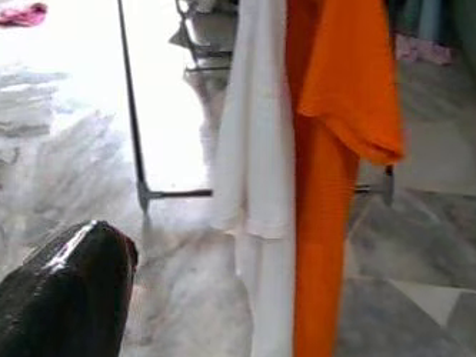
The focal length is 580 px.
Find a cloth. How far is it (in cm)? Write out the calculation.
Location: (253, 206)
Opposite edges: (217, 147), (292, 147)
Size in pixels = 292 - 217 = 75 px
Real size: about 8.8 cm
Distance = focal length * real size / size in pixels = 580 * 8.8 / 75 = 68.1 cm
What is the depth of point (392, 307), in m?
1.058
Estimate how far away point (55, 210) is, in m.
1.342
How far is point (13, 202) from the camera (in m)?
1.376
